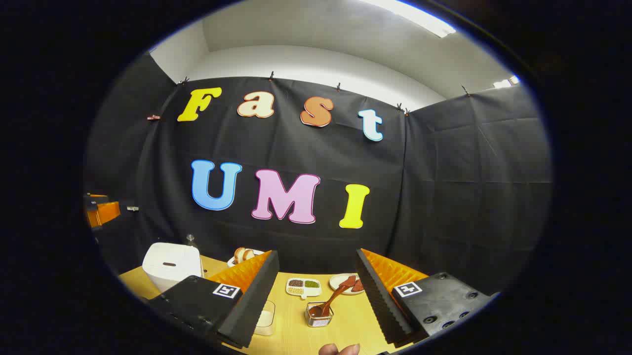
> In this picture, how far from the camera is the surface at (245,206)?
It's about 83.8 cm away.
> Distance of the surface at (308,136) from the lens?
Roughly 96.4 cm from the viewpoint.
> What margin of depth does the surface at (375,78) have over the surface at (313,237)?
It's 47.7 cm deeper.
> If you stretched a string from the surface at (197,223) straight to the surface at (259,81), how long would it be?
They're about 121.2 cm apart.
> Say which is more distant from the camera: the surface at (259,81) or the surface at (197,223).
The surface at (259,81) is more distant.
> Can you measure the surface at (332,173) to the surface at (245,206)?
Roughly 55.7 cm.
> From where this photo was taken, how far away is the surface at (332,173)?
It's 95.4 cm away.
